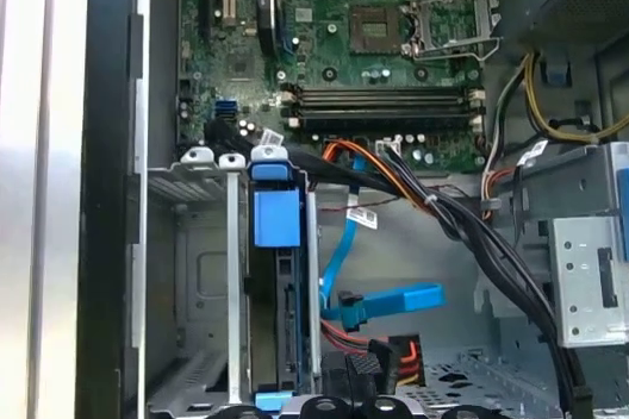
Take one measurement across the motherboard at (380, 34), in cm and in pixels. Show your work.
True span ~ 24.4 cm
Edge pixels: (180, 31), (490, 37)
Span in pixels = sqrt((490 - 180)**2 + (37 - 31)**2) = 310 px
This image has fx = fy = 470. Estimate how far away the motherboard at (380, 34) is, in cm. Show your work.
Depth = focal length * true span / span in pixels = 470 * 24.4 / 310 = 37.0 cm
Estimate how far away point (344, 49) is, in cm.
38.3
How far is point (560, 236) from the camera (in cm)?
22.5
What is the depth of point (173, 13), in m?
0.362
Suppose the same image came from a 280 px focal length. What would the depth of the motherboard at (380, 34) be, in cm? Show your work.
Depth = focal length * true span / span in pixels = 280 * 24.4 / 310 = 22.0 cm
